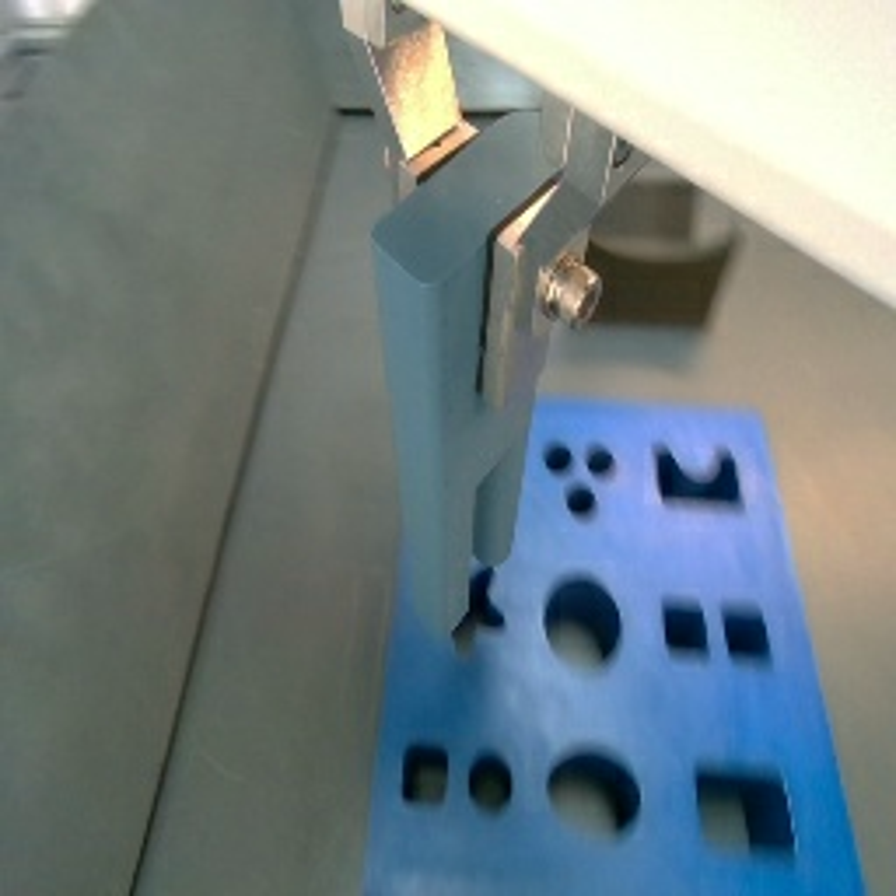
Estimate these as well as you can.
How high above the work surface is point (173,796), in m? 0.000
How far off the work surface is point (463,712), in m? 0.049
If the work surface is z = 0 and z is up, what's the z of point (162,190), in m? 0.096
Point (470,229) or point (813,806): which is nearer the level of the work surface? point (813,806)
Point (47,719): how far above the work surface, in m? 0.059
